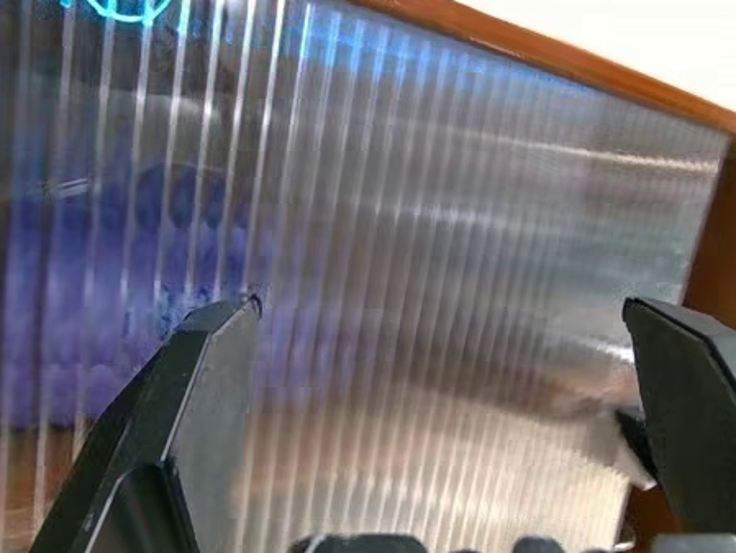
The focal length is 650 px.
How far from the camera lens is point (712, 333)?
0.086m

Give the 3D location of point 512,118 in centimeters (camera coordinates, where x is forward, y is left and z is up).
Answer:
(29.7, -6.7, 7.3)

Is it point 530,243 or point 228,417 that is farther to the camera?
point 530,243

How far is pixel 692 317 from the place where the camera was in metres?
0.096

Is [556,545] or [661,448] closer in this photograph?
[556,545]

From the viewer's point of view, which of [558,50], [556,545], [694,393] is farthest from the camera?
[558,50]

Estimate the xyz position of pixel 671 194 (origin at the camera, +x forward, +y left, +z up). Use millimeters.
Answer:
(363, -174, 47)

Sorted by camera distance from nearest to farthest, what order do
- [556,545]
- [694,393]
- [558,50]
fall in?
1. [556,545]
2. [694,393]
3. [558,50]

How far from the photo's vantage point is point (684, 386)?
8.9 cm

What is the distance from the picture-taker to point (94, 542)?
6.4 centimetres

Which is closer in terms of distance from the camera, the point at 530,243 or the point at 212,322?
the point at 212,322

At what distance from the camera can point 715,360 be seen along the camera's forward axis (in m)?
0.082

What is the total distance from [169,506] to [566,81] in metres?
0.284

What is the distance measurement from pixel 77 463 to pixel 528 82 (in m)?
0.270

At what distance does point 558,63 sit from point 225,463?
24.8cm

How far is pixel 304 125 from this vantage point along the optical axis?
0.246m

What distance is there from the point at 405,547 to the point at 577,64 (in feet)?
0.887

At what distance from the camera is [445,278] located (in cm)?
30.0

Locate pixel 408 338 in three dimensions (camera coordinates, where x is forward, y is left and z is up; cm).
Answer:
(29.7, -1.9, -2.8)

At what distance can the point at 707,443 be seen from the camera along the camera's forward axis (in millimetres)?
82

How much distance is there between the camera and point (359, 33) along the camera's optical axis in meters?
0.247

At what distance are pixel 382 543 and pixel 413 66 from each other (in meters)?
0.232
